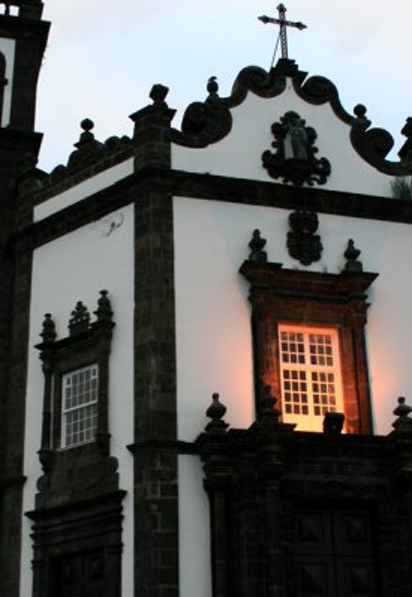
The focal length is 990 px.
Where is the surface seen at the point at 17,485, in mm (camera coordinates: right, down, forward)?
(-3310, 3267, 17019)

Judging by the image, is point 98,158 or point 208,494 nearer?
point 208,494

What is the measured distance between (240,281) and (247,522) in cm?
433

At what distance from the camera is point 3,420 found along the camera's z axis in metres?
18.3

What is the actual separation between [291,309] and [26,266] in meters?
5.28

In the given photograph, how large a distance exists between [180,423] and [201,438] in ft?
1.62

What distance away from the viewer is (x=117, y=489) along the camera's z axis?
1539cm

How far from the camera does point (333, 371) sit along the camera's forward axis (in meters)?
17.3

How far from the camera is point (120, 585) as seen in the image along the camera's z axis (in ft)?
48.7

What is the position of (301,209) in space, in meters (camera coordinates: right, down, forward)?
(1.71, -1.58, 18.04)

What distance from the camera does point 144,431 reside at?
1545 cm

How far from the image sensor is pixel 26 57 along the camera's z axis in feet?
73.2

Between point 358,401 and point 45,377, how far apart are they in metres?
5.46

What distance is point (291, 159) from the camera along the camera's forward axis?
59.7 feet

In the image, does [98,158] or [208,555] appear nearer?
[208,555]

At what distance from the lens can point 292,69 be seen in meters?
19.4

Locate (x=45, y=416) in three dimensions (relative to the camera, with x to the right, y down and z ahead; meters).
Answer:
(-2.81, 2.06, 17.12)

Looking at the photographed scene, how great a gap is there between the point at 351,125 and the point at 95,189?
5.05m

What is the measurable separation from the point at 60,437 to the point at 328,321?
16.7ft

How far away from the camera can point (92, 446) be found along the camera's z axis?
16.2m
